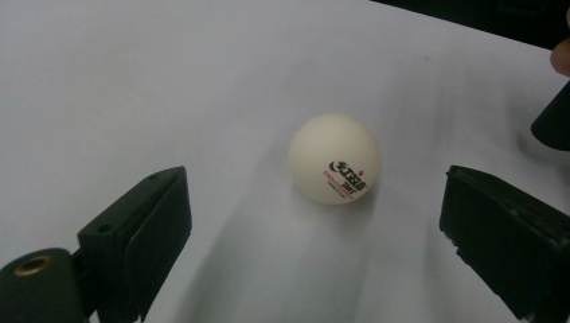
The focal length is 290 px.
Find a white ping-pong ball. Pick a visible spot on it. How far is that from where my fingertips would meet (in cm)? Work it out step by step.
Where the fingertips would meet: pixel (310, 181), depth ~ 11.4 cm
White ping-pong ball: pixel (334, 148), depth ~ 11.2 cm
Ahead = object depth - fingertip depth = 11.2 - 11.4 = -0.2 cm
Right of the fingertips ~ 0.9 cm
Down from the fingertips ~ -1.2 cm
Distance = sqrt(ahead**2 + right**2 + down**2) = sqrt((-0.2)**2 + 0.9**2 + (-1.2)**2) = 1.5 cm
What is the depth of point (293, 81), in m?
0.199
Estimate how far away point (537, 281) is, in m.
0.063
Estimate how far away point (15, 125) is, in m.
0.153
